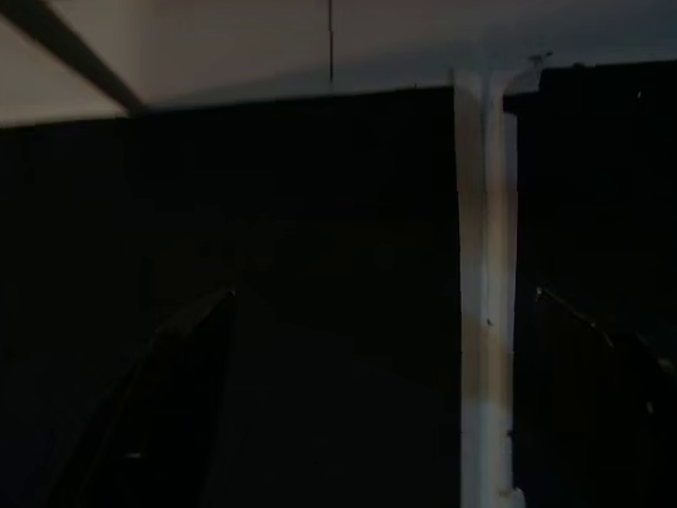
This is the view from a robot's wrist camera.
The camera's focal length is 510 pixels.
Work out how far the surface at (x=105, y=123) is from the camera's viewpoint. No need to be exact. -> 739 millimetres
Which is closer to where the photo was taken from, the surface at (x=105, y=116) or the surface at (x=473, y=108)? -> the surface at (x=473, y=108)
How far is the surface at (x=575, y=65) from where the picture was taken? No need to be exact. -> 588 millimetres
